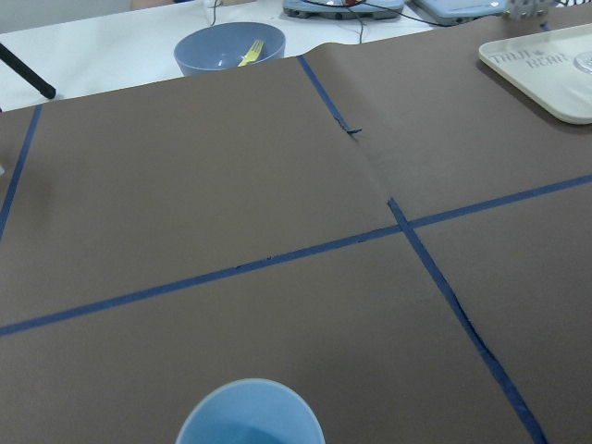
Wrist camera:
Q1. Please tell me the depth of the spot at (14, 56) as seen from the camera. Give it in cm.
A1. 77.7

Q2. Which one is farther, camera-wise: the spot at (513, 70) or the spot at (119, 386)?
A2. spot at (513, 70)

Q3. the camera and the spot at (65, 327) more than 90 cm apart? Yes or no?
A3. No.

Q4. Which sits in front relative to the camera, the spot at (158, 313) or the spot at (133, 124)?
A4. spot at (158, 313)

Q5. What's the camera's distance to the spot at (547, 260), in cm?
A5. 37.6

